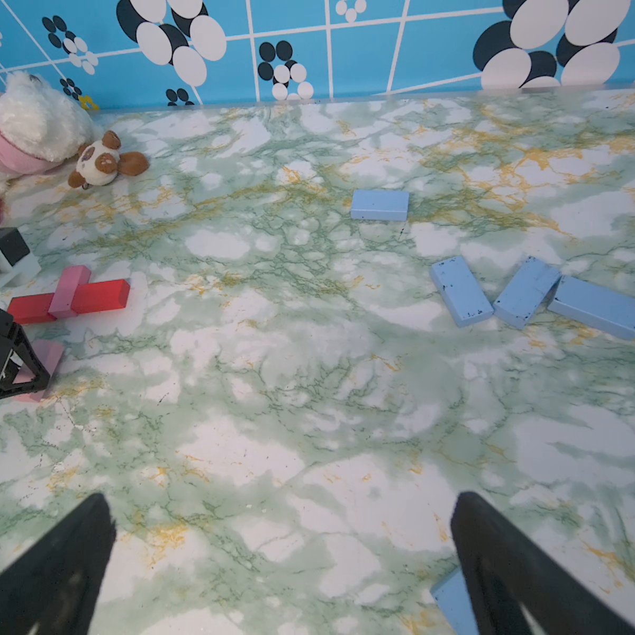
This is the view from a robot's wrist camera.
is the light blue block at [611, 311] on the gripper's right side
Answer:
Yes.
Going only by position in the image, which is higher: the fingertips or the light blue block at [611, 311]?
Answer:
The light blue block at [611, 311].
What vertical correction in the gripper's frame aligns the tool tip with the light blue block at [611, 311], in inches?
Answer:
Down by 1.7 in.
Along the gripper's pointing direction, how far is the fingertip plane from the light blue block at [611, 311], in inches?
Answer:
7.8 in.
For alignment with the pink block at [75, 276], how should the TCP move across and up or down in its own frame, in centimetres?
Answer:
Left by 24.3 cm and down by 6.9 cm.
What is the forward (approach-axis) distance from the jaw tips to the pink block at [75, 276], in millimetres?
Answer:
337 mm.
